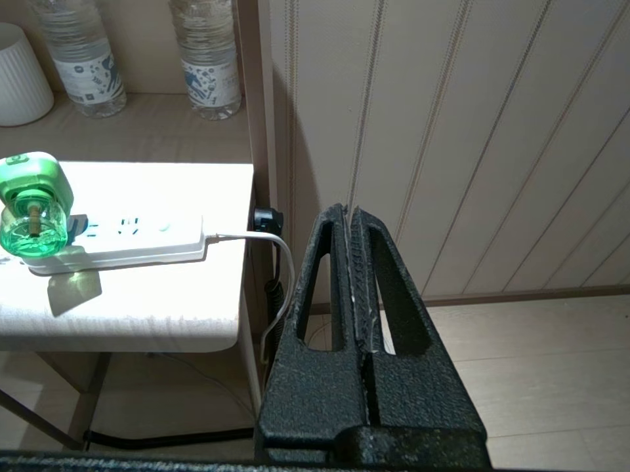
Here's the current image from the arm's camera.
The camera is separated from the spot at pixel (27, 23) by 537 millimeters.
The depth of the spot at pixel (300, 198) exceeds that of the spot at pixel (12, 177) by 304 millimeters.
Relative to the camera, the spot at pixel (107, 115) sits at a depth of 556 millimeters.
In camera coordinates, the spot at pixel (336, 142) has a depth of 558 millimeters.
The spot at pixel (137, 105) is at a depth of 577 millimeters.
